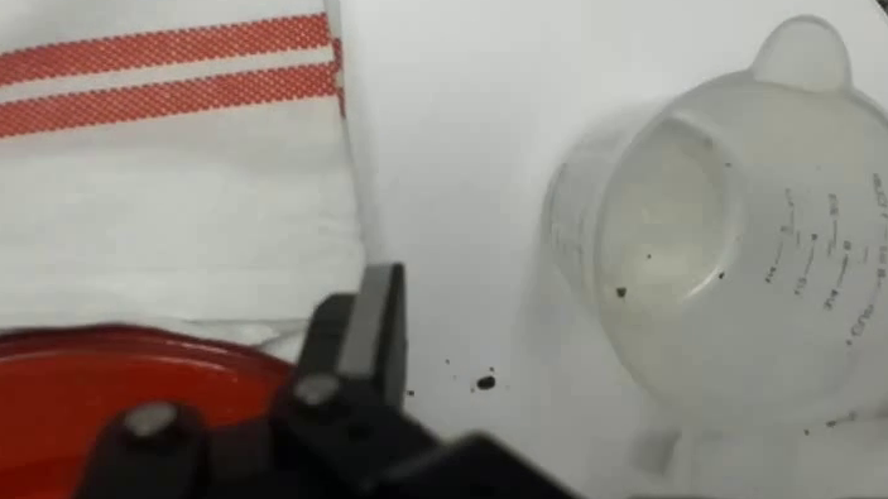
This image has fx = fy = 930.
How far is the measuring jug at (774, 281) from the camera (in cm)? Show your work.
Actual size ~ 11.5 cm
Edges: (675, 98), (850, 419)
Size in the image = sqrt((850 - 675)**2 + (419 - 98)**2) = 366 px
Depth = focal length * actual size / size in the image = 930 * 11.5 / 366 = 29.2 cm
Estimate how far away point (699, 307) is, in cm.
29.1
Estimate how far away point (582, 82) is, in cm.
28.7
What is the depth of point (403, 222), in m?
0.281
